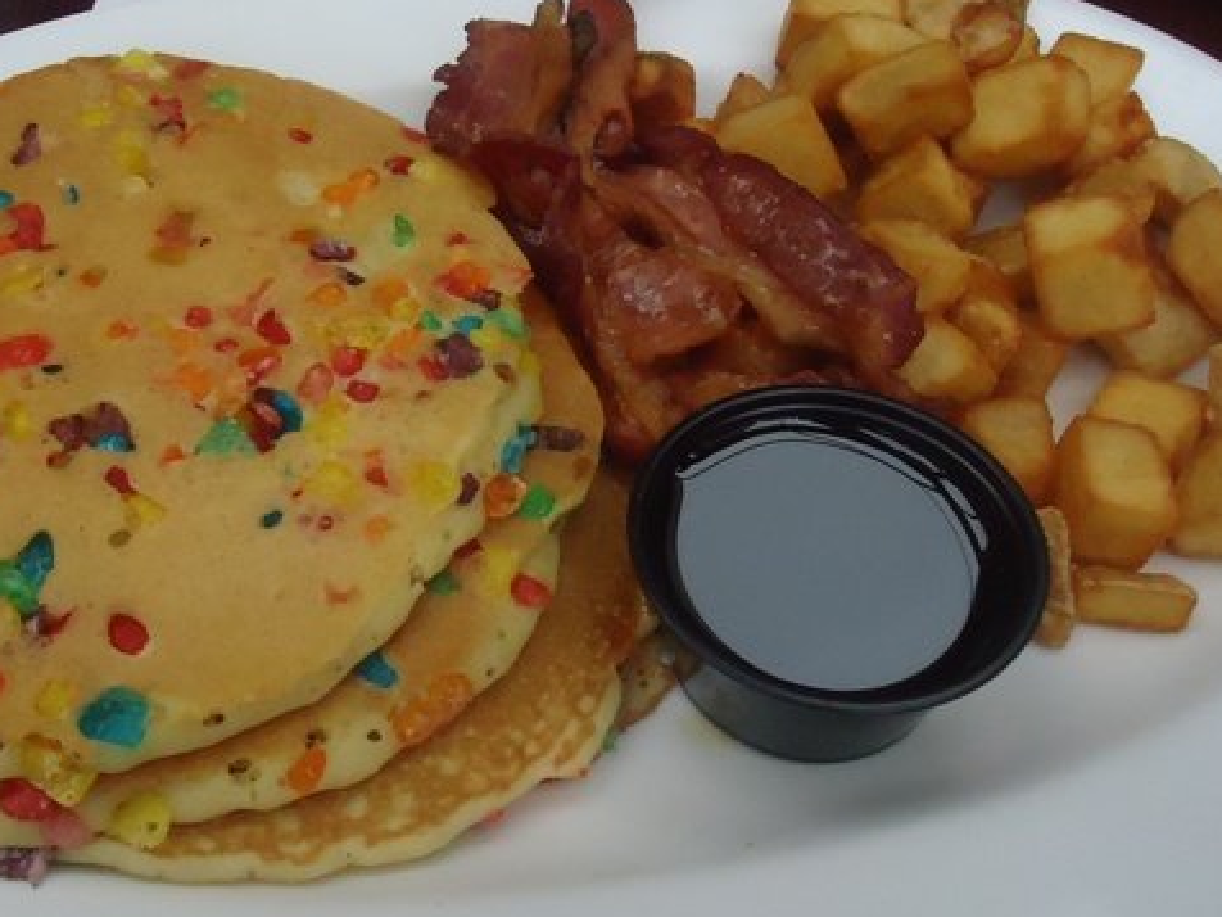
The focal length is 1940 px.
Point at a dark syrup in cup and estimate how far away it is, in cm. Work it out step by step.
Position in the image: (835, 566)
Endpoints: (630, 515), (1035, 617)
Size in the image = √((1035 - 630)² + (617 - 515)²) = 418 px
Real size ≈ 6.4 cm
Distance from the camera = focal length × real size / size in the image = 1940 × 6.4 / 418 = 29.7 cm
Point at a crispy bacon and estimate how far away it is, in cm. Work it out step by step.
Position in the image: (663, 219)
Endpoints: (473, 24), (899, 394)
Size in the image = √((899 - 473)² + (394 - 24)²) = 564 px
Real size ≈ 9.4 cm
Distance from the camera = focal length × real size / size in the image = 1940 × 9.4 / 564 = 32.3 cm
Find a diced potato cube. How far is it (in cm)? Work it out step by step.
Position in the image: (1115, 491)
Endpoints: (1089, 414), (1133, 568)
Size in the image = √((1133 - 1089)² + (568 - 414)²) = 160 px
Real size ≈ 2.5 cm
Distance from the camera = focal length × real size / size in the image = 1940 × 2.5 / 160 = 30.3 cm
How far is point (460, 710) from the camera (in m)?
0.28
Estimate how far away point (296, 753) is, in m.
0.27
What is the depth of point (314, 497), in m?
0.28
